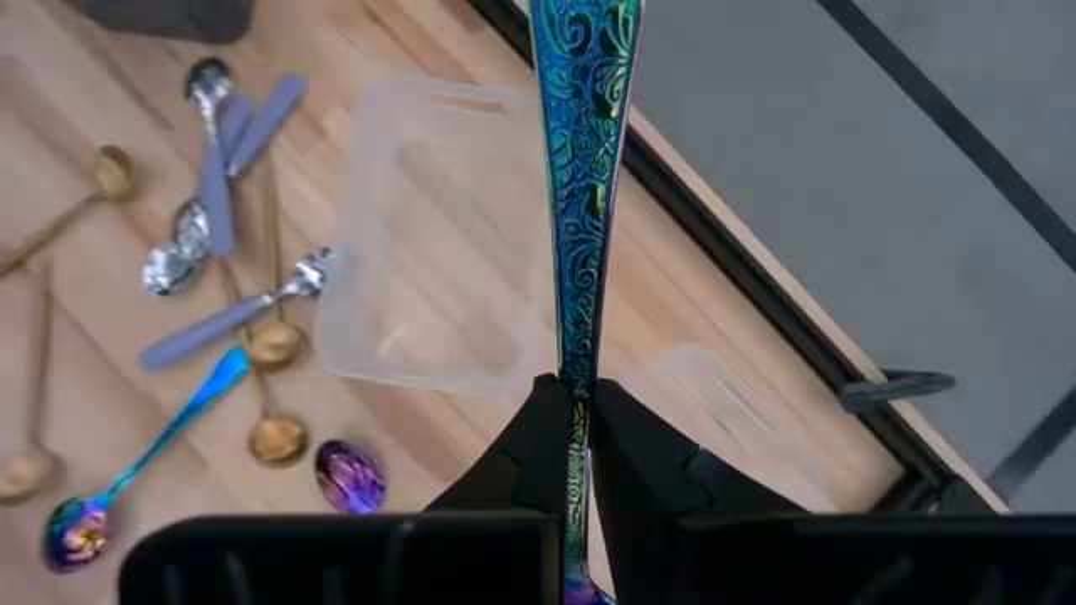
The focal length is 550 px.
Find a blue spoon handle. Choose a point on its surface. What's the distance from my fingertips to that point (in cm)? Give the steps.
Where the fingertips would meet: at (589, 397), depth ≈ 10.9 cm
Blue spoon handle: at (232, 363), depth ≈ 40.0 cm
Forward = object depth − fingertip depth = 40.0 − 10.9 = 29.1 cm
Right of the fingertips ≈ -23.5 cm
Down from the fingertips ≈ 2.5 cm
Distance = √(forward² + right² + down²) = √(29.1² + (-23.5)² + 2.5²) = 37.5 cm
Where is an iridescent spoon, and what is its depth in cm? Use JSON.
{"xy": [584, 31], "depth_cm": 7.8}
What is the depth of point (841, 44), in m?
1.364
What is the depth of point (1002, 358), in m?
1.339
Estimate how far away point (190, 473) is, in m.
0.395
